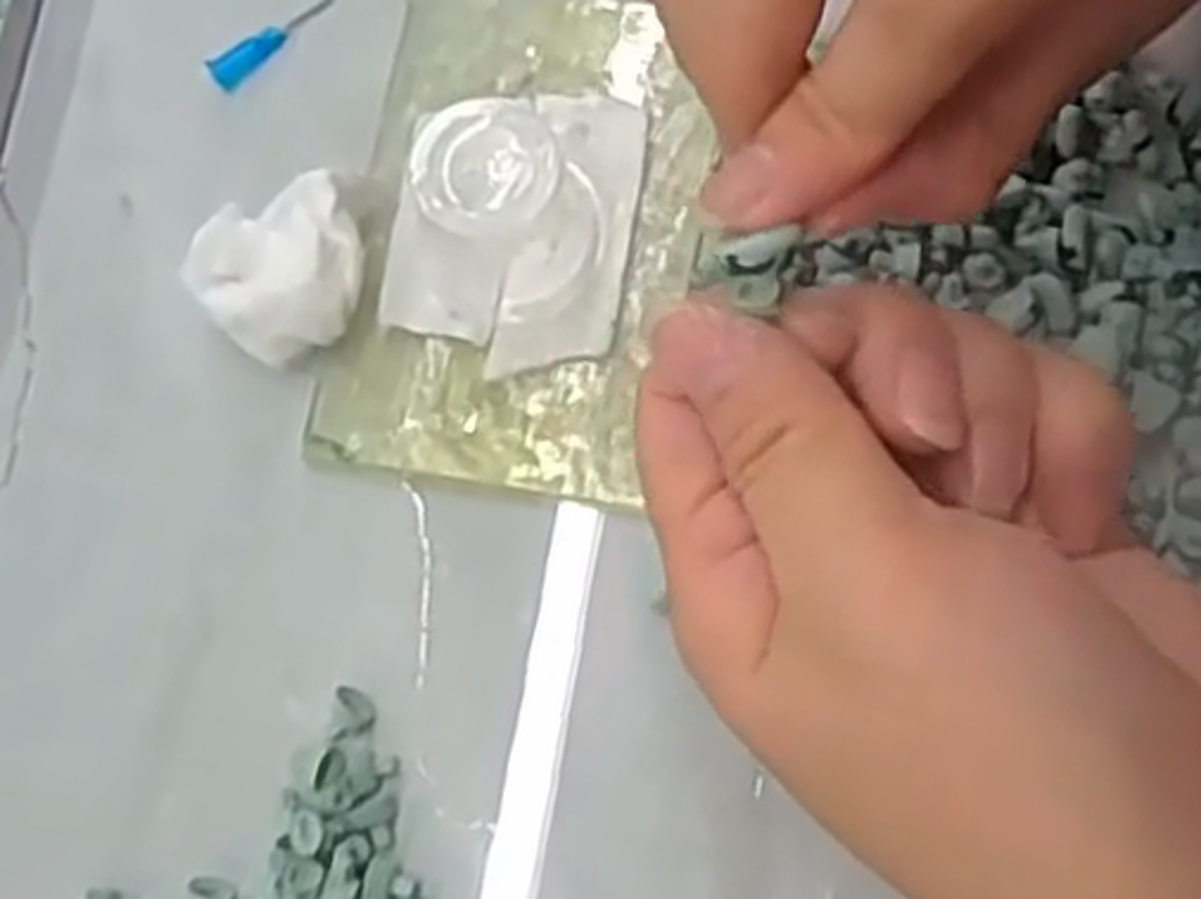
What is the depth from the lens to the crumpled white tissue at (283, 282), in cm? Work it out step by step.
Edges: (193, 303), (360, 232)
Physical size across the view ≈ 3.6 cm
Size in the image = sqrt((360 - 193)^2 + (303 - 232)^2) = 181 px
Focal length ≈ 1520 px
Distance from the camera = focal length * physical size / size in the image = 1520 * 3.6 / 181 = 30.2 cm
